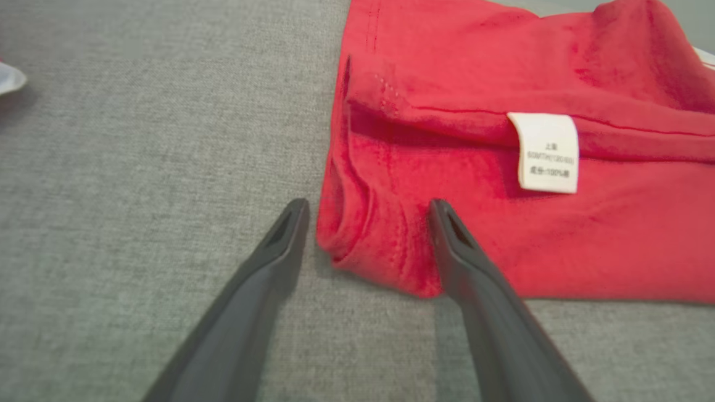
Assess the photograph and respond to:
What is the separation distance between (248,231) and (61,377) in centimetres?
5.3

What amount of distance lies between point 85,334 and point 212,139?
65 mm

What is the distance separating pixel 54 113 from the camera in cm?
10.0

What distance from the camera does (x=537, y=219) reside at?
103mm

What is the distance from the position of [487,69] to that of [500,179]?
7.1cm

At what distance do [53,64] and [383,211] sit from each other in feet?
0.465

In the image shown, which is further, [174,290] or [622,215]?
[622,215]

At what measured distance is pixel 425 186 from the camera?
0.108 metres

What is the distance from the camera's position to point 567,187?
0.108 meters

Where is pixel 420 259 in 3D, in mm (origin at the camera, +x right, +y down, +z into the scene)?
(19, 18, 92)

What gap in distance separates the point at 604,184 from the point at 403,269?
0.308 ft

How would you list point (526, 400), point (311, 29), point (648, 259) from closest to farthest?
point (526, 400) < point (648, 259) < point (311, 29)

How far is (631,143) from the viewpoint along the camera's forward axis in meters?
0.122

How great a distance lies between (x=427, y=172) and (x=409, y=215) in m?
0.021

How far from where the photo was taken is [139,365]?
0.070 meters

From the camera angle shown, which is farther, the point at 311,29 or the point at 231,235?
the point at 311,29

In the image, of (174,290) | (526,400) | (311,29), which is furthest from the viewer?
(311,29)

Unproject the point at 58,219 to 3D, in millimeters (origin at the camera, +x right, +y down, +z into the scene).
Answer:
(-84, 5, 83)

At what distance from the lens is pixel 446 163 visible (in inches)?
4.51

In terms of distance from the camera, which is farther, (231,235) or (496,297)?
(231,235)

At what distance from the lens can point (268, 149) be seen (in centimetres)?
10.7

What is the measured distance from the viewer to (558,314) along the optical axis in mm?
93

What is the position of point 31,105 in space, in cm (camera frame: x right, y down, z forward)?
(-11.5, -3.3, 10.0)
